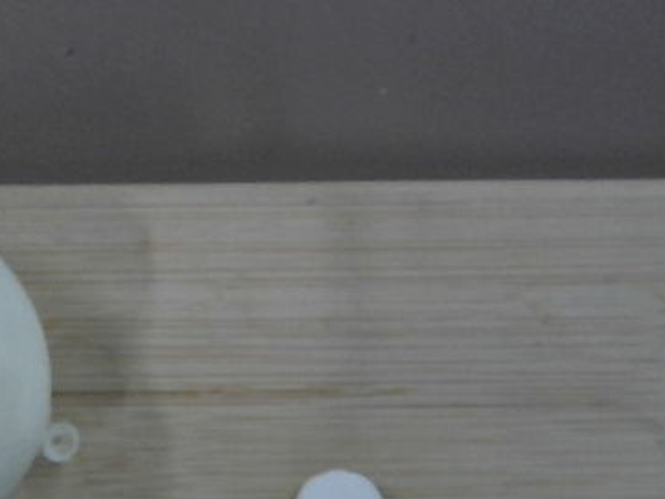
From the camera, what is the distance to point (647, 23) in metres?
0.179

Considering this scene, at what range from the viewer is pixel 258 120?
17.2cm

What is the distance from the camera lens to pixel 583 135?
0.177m

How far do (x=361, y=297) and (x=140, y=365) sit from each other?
0.042 metres

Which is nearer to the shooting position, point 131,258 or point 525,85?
point 131,258

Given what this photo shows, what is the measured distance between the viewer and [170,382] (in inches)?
6.04

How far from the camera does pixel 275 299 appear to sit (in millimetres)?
156

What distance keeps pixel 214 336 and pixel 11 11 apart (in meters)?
0.076

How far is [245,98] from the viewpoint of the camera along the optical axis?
17.2 cm

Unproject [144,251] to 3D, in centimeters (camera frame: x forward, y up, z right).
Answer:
(15.4, 0.0, -3.4)

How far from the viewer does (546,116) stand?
17.6 centimetres

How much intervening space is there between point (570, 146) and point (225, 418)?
8.7 centimetres

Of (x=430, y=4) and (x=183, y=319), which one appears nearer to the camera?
(x=183, y=319)

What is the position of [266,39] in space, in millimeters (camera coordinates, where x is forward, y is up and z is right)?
(173, 41, -13)

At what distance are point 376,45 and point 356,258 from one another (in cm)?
4.6

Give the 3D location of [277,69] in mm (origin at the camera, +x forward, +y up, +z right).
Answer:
(173, 35, -11)

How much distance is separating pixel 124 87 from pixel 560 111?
0.285 ft

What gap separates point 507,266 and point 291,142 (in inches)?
1.93

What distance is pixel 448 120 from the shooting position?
17.5 cm

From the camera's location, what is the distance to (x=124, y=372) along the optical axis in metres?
0.153

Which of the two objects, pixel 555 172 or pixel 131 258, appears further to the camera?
pixel 555 172
